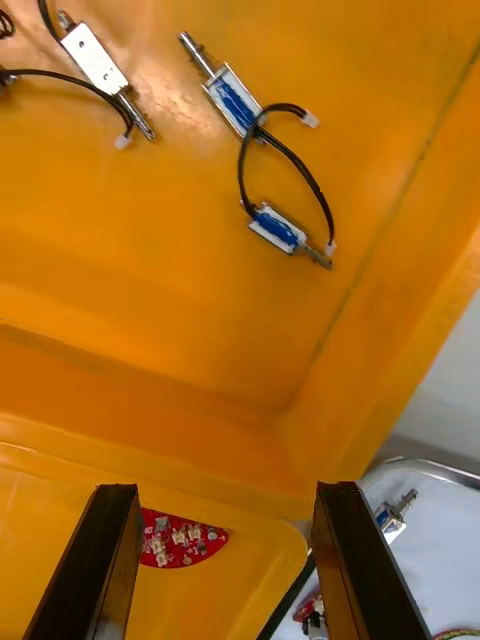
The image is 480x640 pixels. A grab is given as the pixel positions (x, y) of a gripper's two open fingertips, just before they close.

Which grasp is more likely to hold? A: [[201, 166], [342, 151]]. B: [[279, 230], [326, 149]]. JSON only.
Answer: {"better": "A", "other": "finger_hits_object"}

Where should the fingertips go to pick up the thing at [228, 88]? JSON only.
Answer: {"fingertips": [[204, 181], [339, 150]]}

